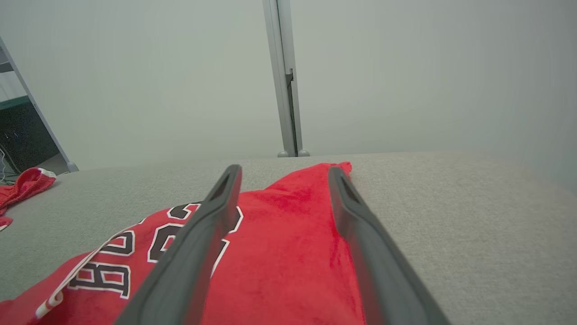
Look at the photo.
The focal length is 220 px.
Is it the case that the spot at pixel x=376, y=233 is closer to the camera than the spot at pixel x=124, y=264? yes
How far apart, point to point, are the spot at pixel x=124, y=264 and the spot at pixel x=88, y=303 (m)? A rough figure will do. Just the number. 0.04
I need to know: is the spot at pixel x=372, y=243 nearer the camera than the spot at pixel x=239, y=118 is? yes
